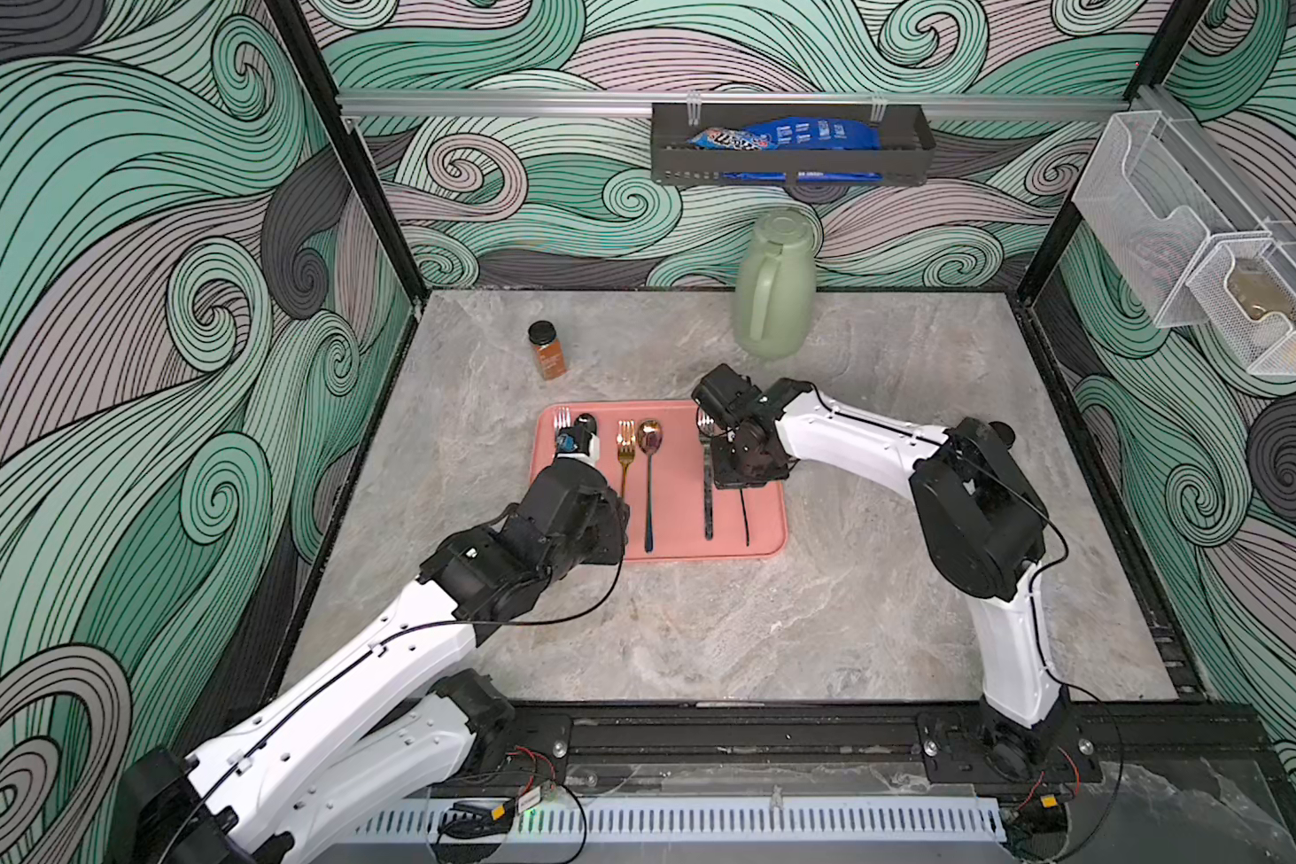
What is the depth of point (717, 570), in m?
0.891
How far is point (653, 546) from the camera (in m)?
0.905
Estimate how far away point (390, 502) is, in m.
0.954
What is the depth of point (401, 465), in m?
0.997
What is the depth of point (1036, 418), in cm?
105.9
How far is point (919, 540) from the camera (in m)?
0.918
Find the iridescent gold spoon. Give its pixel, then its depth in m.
(650, 433), 1.002 m
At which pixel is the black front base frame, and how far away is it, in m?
(873, 743), 0.763 m
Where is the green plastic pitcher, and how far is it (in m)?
(774, 295), 0.981 m
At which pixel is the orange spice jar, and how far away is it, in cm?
(552, 355), 105.9 cm
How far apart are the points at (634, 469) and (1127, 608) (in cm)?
70.3
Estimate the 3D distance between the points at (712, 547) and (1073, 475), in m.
0.568
